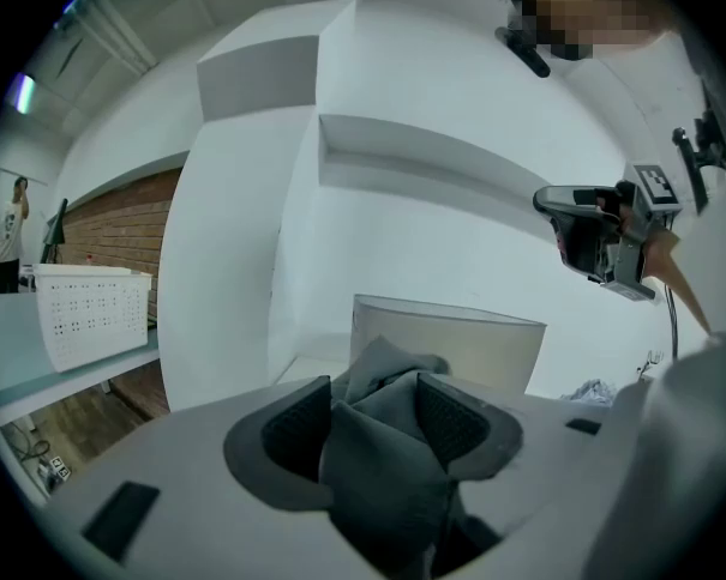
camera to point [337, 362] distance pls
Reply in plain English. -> Maybe 55.0 centimetres.
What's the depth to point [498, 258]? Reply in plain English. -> About 55.7 centimetres from the camera.
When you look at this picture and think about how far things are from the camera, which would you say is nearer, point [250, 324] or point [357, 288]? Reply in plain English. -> Point [250, 324] is the nearer one.
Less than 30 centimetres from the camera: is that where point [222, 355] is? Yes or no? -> No
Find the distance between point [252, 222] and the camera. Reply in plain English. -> Depth: 35.4 centimetres.
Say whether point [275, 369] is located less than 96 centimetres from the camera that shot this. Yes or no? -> Yes
